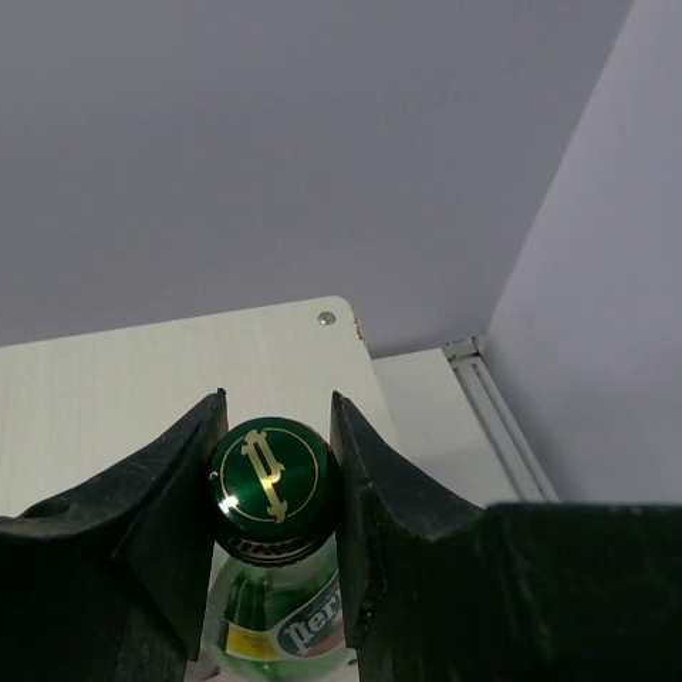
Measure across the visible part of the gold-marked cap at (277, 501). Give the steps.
Real span ≈ 2.9 cm
Edge pixels: (265, 418), (287, 563)
Apparent span = sqrt((287 - 265)^2 + (563 - 418)^2) = 147 px
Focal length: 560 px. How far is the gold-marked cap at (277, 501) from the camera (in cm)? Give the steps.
Depth = focal length * real span / apparent span = 560 * 2.9 / 147 = 11.0 cm
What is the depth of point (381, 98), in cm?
49.6
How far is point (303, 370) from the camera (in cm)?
35.9
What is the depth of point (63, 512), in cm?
7.2
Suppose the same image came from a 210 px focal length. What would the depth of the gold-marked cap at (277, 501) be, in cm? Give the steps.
Depth = focal length * real span / apparent span = 210 * 2.9 / 147 = 4.1 cm
